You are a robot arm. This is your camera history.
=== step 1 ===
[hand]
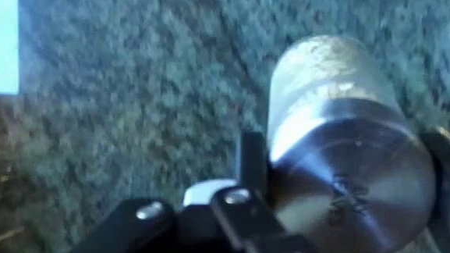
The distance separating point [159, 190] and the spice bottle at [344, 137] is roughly 17 cm.
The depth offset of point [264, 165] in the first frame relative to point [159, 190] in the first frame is -16 cm.
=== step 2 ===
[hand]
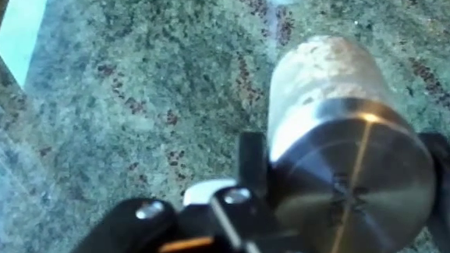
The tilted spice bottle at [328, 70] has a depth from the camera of 17 cm.
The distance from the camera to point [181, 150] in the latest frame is 34 cm.
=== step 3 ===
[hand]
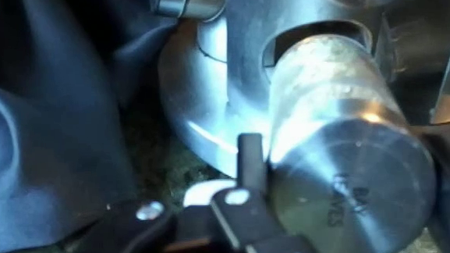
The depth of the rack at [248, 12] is 23 cm.
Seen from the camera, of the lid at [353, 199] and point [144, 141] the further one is point [144, 141].
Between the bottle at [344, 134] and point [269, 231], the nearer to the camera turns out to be point [269, 231].
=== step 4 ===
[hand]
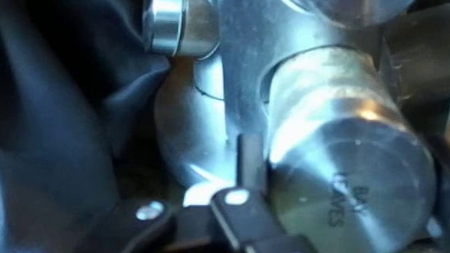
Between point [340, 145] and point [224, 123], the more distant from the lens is point [224, 123].
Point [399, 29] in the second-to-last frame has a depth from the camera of 26 cm.
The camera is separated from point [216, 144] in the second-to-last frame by 27 cm.
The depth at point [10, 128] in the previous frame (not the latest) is 22 cm.
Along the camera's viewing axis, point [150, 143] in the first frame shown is 31 cm out.
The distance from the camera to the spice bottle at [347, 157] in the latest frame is 14 cm.
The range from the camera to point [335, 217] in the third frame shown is 15 cm.
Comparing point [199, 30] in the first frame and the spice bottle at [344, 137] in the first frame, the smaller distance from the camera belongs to the spice bottle at [344, 137] in the first frame.
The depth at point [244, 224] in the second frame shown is 11 cm.
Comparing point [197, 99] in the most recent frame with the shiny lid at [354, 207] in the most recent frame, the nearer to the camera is the shiny lid at [354, 207] in the most recent frame.
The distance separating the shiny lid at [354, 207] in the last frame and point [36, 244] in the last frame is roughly 12 cm.
